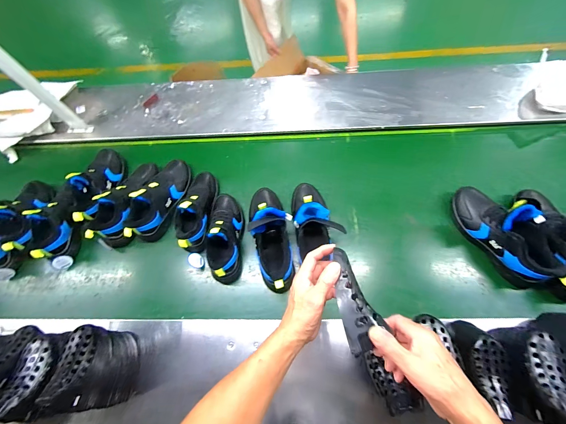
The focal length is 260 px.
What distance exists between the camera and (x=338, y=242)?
28.45 inches

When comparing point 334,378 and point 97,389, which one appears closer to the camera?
point 97,389

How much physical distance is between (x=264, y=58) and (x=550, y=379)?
172.1 centimetres

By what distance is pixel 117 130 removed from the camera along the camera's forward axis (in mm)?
916

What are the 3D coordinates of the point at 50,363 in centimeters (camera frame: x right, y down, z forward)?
(-44.4, 28.9, 49.9)

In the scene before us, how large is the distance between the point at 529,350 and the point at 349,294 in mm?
393

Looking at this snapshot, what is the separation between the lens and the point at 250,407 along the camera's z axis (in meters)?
0.349

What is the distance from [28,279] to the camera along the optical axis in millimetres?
774

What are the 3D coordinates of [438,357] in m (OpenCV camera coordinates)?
(0.188, 0.176, 0.316)

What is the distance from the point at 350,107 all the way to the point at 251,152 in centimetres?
36.2

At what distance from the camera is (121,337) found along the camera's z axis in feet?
1.985

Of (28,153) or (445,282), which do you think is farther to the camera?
(28,153)

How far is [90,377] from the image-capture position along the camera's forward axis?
1.605ft

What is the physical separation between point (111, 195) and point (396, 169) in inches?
32.75

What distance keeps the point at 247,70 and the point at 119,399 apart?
1742mm

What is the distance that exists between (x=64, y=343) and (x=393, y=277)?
2.555 ft

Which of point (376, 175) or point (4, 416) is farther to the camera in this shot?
point (376, 175)

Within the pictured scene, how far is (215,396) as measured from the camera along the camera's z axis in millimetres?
341

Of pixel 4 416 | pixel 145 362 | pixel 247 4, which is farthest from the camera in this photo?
pixel 247 4

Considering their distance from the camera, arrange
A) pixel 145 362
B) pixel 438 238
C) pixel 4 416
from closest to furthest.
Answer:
pixel 4 416 < pixel 145 362 < pixel 438 238

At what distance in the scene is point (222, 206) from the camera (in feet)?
2.524

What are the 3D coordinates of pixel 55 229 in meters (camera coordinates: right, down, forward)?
(-0.645, 0.049, 0.742)

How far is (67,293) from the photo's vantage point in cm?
74.9
